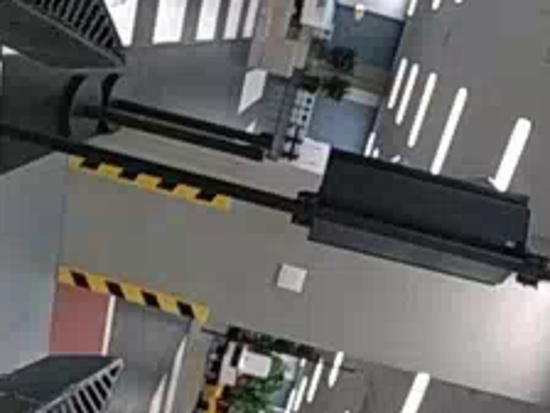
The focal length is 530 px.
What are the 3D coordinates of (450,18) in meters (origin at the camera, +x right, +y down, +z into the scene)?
(2.746, -2.941, 8.120)

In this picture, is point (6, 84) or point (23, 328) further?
point (23, 328)

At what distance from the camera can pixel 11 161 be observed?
2089 millimetres

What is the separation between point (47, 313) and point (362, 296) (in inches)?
62.23

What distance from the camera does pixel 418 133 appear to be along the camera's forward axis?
7829 millimetres

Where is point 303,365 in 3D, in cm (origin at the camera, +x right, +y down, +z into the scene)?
(51.9, 284.5, 949.4)

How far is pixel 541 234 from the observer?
335.9 cm

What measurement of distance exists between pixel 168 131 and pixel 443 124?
16.437ft

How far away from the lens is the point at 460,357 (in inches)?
102.82

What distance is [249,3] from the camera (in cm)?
557.3

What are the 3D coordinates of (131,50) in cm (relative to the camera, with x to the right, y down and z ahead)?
(-76.4, -83.8, 291.9)

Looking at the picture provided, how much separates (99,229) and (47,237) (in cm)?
22.7

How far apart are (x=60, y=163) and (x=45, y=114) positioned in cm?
27.4

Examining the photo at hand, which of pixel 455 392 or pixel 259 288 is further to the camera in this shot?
pixel 455 392

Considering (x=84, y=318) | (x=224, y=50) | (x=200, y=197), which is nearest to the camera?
(x=200, y=197)

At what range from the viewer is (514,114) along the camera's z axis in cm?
446.0

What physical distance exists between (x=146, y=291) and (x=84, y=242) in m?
0.379

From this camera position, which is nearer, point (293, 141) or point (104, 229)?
point (104, 229)

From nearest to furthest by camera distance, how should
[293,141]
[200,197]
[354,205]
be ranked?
1. [354,205]
2. [200,197]
3. [293,141]

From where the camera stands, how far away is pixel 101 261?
2674mm

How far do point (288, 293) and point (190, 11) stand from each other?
2.199m

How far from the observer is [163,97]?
365.2 centimetres

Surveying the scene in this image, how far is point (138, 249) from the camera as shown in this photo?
263.5cm
